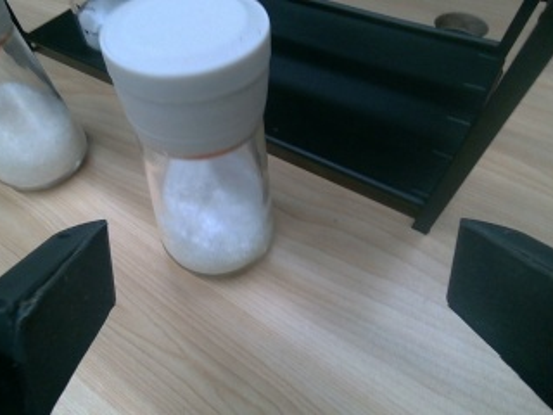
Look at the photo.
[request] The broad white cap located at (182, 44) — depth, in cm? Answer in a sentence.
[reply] The range from the camera to the broad white cap located at (182, 44) is 11.3 cm.
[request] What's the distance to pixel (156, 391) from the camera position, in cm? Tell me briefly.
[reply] Pixel (156, 391) appears at a camera distance of 18.0 cm.
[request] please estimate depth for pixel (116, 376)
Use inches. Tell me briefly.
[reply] The camera sees pixel (116, 376) at a depth of 7.2 in.
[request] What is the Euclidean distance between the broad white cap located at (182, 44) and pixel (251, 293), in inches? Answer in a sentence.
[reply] A straight line from the broad white cap located at (182, 44) to pixel (251, 293) would be 5.5 in long.
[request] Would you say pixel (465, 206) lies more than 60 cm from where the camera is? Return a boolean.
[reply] False
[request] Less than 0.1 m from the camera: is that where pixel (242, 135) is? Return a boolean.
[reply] False
